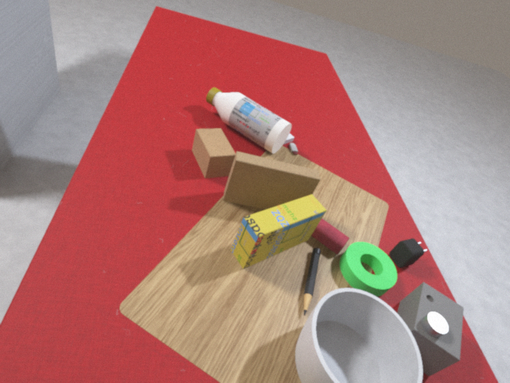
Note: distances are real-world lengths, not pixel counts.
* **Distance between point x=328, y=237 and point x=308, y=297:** 3.7 inches
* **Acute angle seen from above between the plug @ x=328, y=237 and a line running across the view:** 36 degrees
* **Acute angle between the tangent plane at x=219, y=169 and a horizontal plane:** 90 degrees
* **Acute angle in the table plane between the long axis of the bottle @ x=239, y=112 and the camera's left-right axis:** 33 degrees
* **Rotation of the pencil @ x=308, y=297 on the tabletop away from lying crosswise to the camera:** 73 degrees
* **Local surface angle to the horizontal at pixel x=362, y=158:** 0 degrees
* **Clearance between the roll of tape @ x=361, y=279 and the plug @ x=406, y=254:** 0.9 inches
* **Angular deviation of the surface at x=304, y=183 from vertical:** 0 degrees
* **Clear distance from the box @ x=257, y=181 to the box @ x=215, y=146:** 1.2 inches
